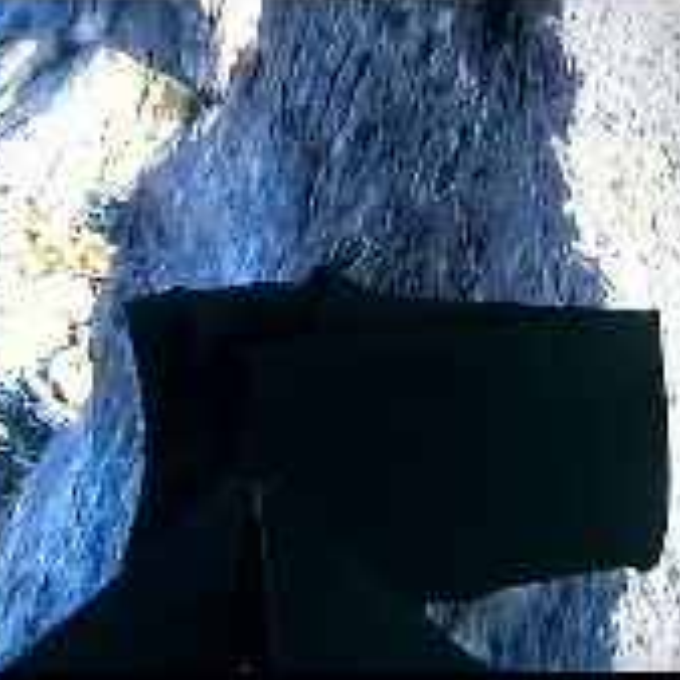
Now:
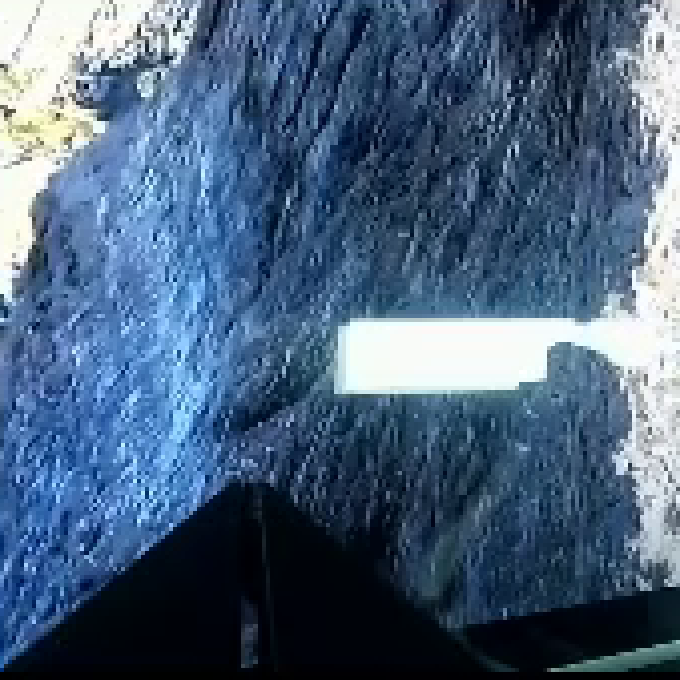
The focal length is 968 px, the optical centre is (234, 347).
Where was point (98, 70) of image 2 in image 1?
[108, 204]
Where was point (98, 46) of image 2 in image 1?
[108, 185]
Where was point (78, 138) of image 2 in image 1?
[91, 257]
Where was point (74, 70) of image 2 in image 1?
[88, 204]
